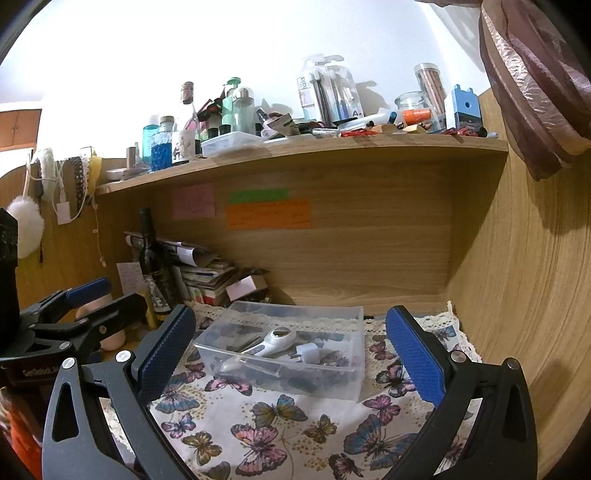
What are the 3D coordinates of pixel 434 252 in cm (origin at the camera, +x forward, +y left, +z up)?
(43.0, -31.8, -1.7)

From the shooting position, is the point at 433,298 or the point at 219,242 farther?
the point at 219,242

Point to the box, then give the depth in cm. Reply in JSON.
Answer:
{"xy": [347, 377], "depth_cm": 25.2}

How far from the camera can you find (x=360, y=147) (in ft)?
0.76

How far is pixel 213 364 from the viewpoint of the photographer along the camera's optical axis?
1.036 feet

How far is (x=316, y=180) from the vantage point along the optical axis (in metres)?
0.47

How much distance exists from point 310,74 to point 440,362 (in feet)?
1.60

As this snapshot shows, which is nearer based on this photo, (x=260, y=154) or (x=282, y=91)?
(x=260, y=154)

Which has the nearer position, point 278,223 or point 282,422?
point 282,422

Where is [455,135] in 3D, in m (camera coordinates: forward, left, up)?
(0.191, -0.194, 0.128)

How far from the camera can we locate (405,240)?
44.5 cm

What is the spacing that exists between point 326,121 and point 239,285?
0.39 metres

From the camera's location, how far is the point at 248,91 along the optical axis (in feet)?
1.15

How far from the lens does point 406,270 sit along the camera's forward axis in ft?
1.50

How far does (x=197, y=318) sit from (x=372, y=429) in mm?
435

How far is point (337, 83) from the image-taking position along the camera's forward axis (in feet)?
1.19

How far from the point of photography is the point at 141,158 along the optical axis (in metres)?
0.43

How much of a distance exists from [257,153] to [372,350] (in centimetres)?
37.5
